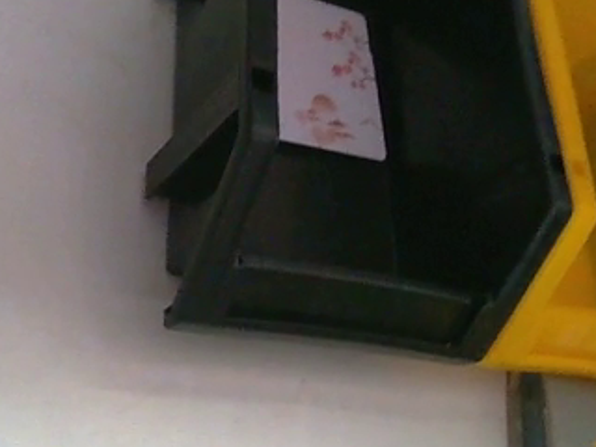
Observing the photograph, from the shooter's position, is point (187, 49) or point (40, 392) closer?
point (40, 392)

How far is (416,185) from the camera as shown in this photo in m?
0.299

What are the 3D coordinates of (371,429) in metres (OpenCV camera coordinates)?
(0.026, 0.074, 0.272)

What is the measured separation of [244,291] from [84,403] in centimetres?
6.0

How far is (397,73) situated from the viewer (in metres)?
0.322

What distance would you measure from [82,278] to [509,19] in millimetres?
177

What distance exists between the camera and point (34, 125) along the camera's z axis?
0.239 metres

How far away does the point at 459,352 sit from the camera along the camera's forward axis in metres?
0.264

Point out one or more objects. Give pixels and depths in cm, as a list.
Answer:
- black plastic bin [218, 133]: 20.7 cm
- white flower-printed card [326, 95]: 30.4 cm

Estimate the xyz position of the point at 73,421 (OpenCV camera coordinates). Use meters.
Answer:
(-0.067, 0.060, 0.214)

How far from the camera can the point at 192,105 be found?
0.250 m

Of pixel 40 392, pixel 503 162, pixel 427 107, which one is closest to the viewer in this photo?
pixel 40 392

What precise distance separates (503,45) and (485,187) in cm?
5.2

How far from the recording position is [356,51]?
0.323m

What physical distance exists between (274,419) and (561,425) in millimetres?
123

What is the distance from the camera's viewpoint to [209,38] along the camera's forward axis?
0.827 ft

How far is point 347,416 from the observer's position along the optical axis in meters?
0.269

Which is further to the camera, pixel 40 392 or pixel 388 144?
pixel 388 144
